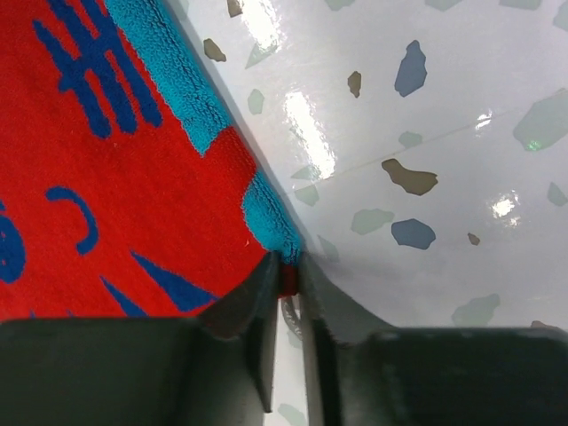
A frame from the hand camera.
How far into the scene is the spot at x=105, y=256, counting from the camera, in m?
About 0.187 m
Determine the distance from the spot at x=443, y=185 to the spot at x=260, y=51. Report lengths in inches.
About 3.1 in
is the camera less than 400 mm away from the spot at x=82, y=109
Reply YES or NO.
YES
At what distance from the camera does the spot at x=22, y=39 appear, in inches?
About 5.9 in
